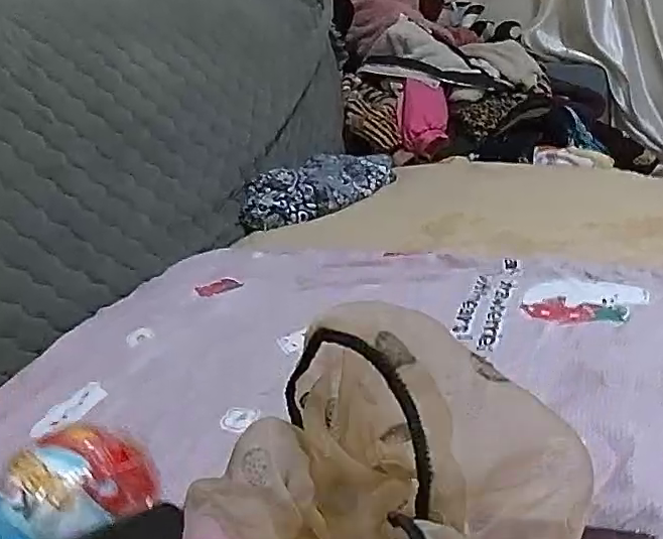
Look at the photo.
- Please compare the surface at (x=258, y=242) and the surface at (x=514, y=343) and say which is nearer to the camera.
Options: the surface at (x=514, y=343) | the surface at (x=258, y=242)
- the surface at (x=514, y=343)
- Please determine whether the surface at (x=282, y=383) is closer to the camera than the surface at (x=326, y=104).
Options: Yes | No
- Yes
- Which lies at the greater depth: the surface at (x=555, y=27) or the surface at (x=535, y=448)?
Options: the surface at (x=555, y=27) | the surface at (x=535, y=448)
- the surface at (x=555, y=27)
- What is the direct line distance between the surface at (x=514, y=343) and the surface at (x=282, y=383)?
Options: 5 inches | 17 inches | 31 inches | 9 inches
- 9 inches
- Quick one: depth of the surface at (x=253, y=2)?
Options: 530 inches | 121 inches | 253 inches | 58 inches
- 58 inches
